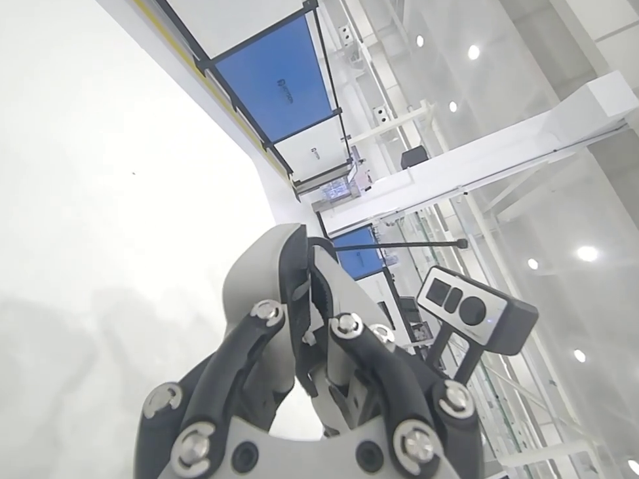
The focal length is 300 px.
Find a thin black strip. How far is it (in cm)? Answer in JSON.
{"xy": [310, 4], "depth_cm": 182.4}
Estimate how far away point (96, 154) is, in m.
0.249
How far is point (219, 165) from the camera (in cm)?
50.2
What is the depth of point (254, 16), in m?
1.793
